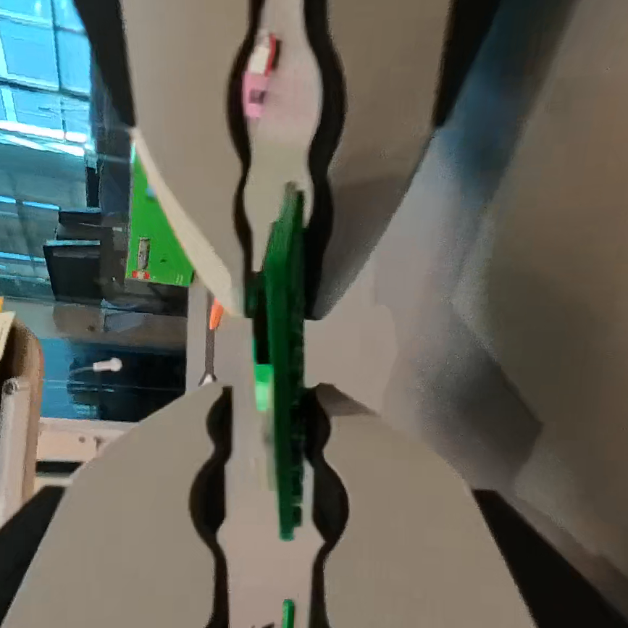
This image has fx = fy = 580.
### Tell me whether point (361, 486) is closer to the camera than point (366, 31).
Yes

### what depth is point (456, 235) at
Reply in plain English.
It's 0.165 m away.

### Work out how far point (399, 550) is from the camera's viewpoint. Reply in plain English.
That's 0.079 m.

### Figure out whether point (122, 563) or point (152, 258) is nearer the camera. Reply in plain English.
point (122, 563)

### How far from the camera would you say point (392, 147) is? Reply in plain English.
I'd say 0.145 m.

